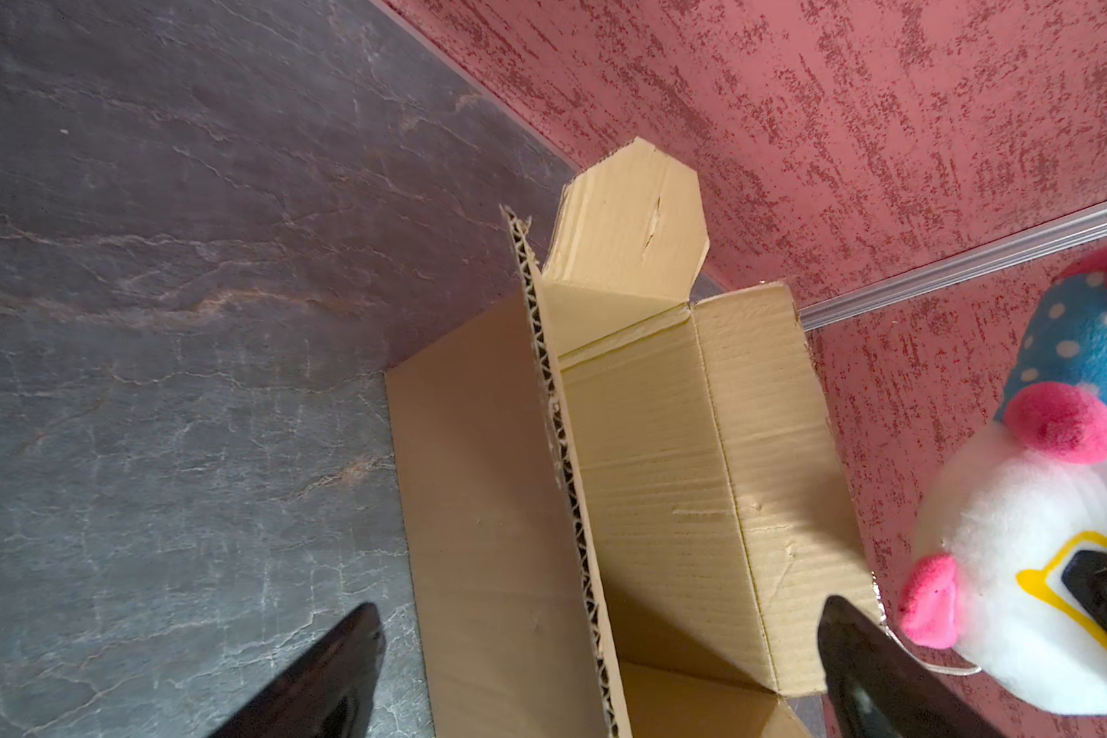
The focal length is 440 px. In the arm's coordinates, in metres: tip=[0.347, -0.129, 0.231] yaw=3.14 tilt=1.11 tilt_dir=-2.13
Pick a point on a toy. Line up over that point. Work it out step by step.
Toy: at (1081, 472)
Going straight down, the gripper lands at: (292, 595)
Offset right in the picture ≈ 0.199 m
Offset up in the picture ≈ 0.044 m
Picture right, in the arm's axes = (cos(yaw), sin(yaw)) = (cos(3.14), sin(3.14)) = (-1.000, 0.002)
Picture up, in the arm's axes = (-sin(yaw), cos(yaw)) = (-0.002, -1.000)
Move = offset right × picture right + offset up × picture up = 0.199 × (-1.000, 0.002) + 0.044 × (-0.002, -1.000) = (-0.199, -0.044) m
Goal = tip + move = (0.347, -0.129) + (-0.199, -0.044) = (0.148, -0.173) m
Length of the move = √((-0.199)² + (-0.044)²) = 0.204 m
Lined up to begin with (within 0.02 m)? 0.204 ≥ 0.02, so no
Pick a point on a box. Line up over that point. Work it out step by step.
Box: at (634, 540)
Going straight down, the gripper lands at: (292, 595)
Offset right in the picture ≈ 0.184 m
Offset up in the picture ≈ 0.028 m
Picture right, in the arm's axes = (cos(yaw), sin(yaw)) = (cos(3.14), sin(3.14)) = (-1.000, 0.002)
Picture up, in the arm's axes = (-sin(yaw), cos(yaw)) = (-0.002, -1.000)
Move = offset right × picture right + offset up × picture up = 0.184 × (-1.000, 0.002) + 0.028 × (-0.002, -1.000) = (-0.184, -0.028) m
Goal = tip + move = (0.347, -0.129) + (-0.184, -0.028) = (0.163, -0.157) m
Length of the move = √((-0.184)² + (-0.028)²) = 0.186 m
Lined up to begin with (within 0.02 m)? 0.186 ≥ 0.02, so no
